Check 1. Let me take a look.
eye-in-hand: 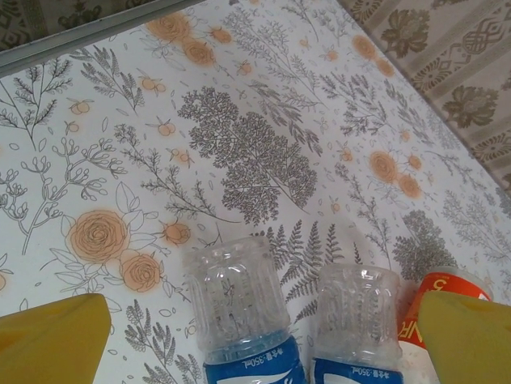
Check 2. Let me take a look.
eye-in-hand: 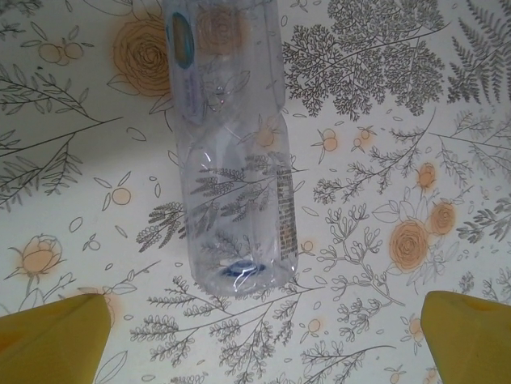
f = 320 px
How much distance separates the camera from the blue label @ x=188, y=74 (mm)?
Around 175 millimetres.
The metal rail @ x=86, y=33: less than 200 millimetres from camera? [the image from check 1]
No.
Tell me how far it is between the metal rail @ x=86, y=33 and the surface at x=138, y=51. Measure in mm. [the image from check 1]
Approximately 53 millimetres.
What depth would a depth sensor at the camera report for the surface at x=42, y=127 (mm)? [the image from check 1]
Close to 242 millimetres.
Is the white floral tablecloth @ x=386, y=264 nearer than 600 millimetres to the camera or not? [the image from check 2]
Yes.
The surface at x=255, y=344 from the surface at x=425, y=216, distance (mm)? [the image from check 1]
They're about 273 millimetres apart.
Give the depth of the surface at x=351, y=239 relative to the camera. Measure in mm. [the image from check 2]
Maybe 221 millimetres.
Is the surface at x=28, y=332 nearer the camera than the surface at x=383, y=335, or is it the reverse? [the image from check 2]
The surface at x=28, y=332, it seems.
